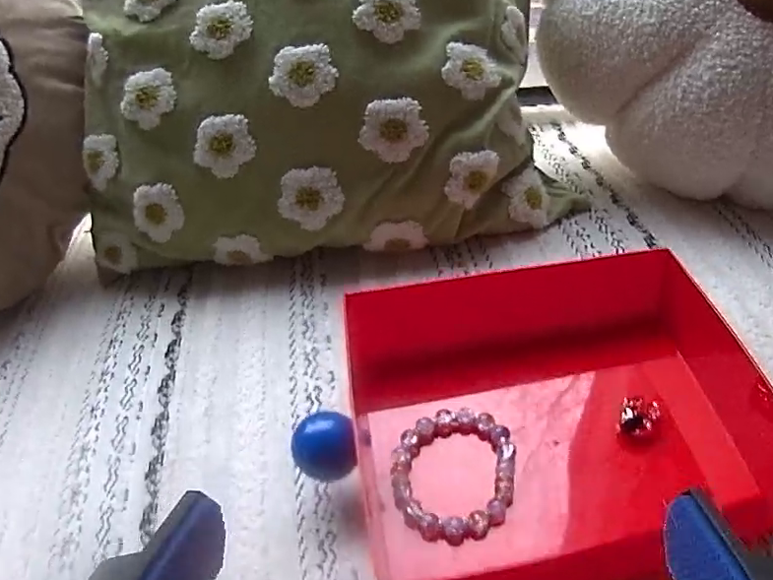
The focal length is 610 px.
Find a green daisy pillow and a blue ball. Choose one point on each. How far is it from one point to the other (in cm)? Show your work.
Green daisy pillow: pixel (309, 22), depth ≈ 37.6 cm
Blue ball: pixel (326, 435), depth ≈ 27.5 cm
Gap in the image plane ≈ 26.6 cm
Depth gap = 37.6 − 27.5 = 10.1 cm
Total distance = √(gap in the image plane² + depth gap²) = √(26.6² + 10.1²) = 28.5 cm
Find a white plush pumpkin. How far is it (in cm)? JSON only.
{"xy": [692, 31], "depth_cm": 39.8}
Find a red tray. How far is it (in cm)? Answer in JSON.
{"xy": [545, 347], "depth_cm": 37.2}
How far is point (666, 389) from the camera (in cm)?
34.0
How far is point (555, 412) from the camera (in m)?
0.33
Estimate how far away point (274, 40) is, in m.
0.38
